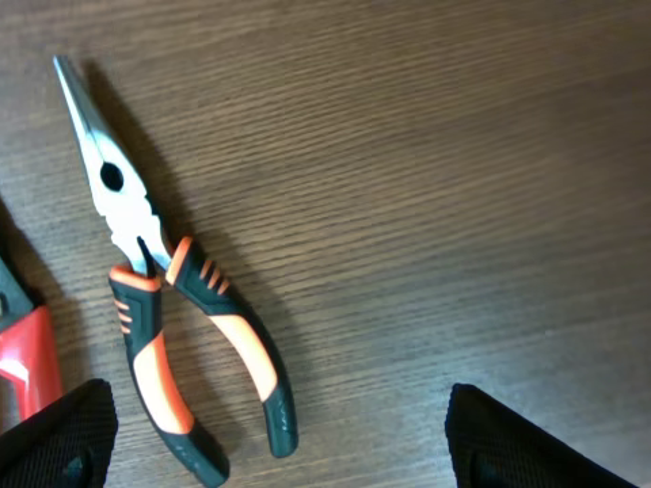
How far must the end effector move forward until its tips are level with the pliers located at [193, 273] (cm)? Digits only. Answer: 6.5
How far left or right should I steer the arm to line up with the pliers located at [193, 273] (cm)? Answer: 3.1 left
